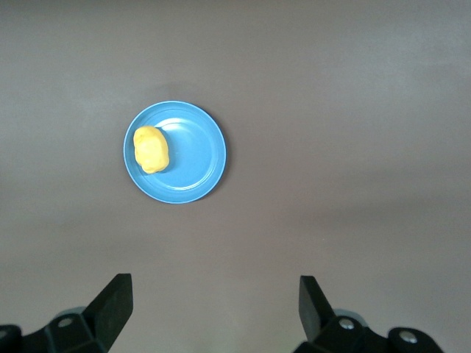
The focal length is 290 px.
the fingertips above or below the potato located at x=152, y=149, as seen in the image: below
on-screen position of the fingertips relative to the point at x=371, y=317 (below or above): above
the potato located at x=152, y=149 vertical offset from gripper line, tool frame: up by 0.07 meters
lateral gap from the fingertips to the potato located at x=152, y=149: left by 0.14 meters
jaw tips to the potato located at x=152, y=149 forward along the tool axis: 0.37 meters
